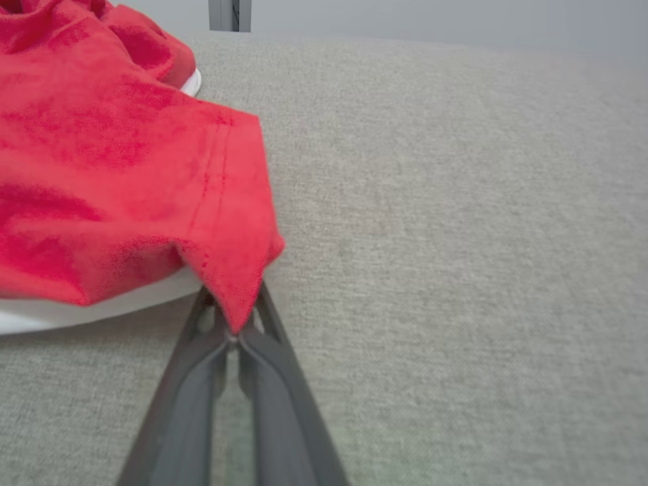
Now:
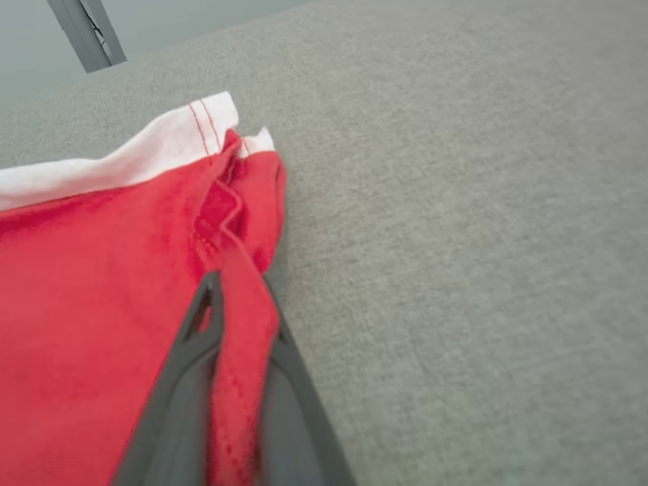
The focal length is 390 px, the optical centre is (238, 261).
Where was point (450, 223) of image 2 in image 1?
[591, 215]
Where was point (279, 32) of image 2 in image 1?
[439, 53]
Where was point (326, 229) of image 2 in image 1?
[493, 188]
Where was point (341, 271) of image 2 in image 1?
[506, 217]
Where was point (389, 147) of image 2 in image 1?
[543, 154]
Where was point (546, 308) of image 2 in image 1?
out of view
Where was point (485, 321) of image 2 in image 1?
[616, 280]
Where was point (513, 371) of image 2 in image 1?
[636, 315]
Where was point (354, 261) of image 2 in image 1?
[516, 214]
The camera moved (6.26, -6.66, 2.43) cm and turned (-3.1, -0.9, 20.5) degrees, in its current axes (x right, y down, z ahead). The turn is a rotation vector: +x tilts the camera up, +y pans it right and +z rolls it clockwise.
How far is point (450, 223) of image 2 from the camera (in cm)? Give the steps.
Same point in image 1: (591, 215)
Lens distortion: too large to triangulate
Estimated depth ≈ 13.1 cm
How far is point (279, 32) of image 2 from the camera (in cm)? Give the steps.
Same point in image 1: (439, 53)
Lens distortion: small
With the camera's turn undone = (439, 53) rotated by (3.1, 0.9, -20.5) degrees = (361, -38)
Shift in x = 361 - 279 = 82 px
Pixels from centre = 361 - 238 = 123 px
Depth = (focal length · move right - pixels from centre · move ahead) / shift = (390 · 6.26 - 123 · 2.43) / 82 = (2441.4 - 298.89) / 82 = 2142.51 / 82 = 26.1 cm
